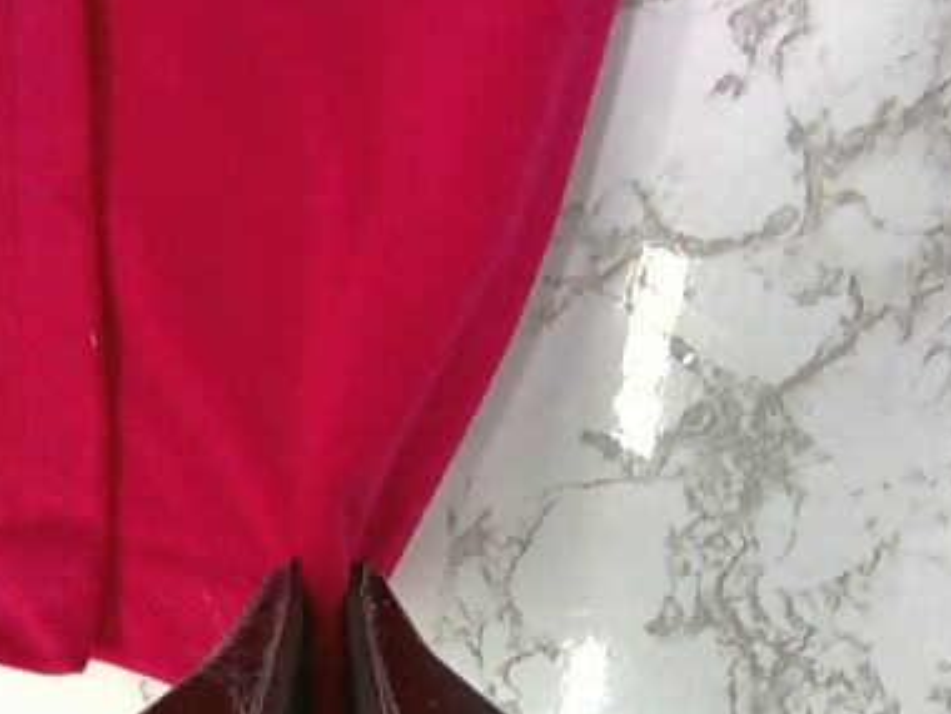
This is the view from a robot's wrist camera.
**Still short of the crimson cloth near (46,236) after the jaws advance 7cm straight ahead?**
No

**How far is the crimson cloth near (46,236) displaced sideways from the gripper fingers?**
0.045m to the left, approximately.

